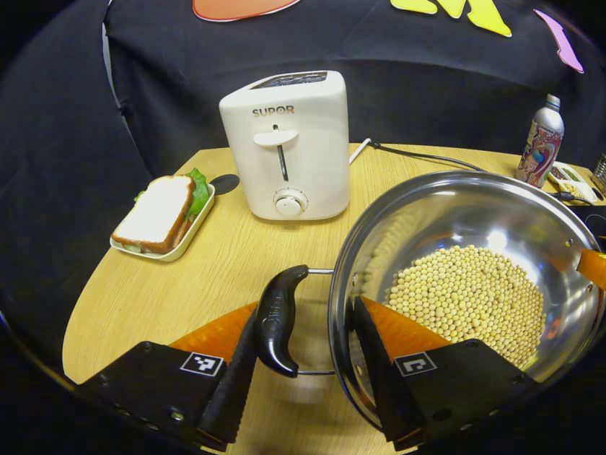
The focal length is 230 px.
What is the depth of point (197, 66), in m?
0.369
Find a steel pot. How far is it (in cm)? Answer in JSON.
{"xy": [469, 209], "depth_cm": 18.5}
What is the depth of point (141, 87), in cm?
37.4
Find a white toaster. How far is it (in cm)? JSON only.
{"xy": [288, 148], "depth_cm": 18.5}
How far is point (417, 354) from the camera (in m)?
0.067
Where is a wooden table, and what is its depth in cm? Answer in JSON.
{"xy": [180, 289], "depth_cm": 18.8}
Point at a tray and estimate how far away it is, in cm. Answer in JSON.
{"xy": [185, 245], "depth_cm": 22.2}
